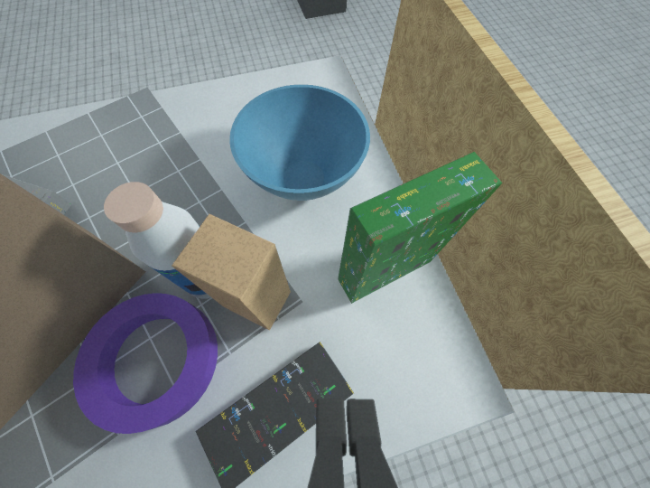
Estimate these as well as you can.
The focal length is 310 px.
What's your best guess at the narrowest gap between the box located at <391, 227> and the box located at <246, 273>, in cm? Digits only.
5.1
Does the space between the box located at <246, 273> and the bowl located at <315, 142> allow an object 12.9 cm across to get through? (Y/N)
N.
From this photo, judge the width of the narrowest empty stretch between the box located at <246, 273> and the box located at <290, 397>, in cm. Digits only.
3.8
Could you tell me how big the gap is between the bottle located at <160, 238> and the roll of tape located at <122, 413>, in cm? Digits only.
0.8
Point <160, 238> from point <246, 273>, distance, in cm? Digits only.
6.6
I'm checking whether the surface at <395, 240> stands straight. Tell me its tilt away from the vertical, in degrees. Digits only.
0
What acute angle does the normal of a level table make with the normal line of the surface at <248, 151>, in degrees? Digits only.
63
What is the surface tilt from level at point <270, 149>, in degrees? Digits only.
55
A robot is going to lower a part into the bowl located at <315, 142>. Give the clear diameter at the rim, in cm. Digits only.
13.3
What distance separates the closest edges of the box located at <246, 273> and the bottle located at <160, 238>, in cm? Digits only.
1.0
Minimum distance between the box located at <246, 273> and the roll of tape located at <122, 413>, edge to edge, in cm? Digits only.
1.8
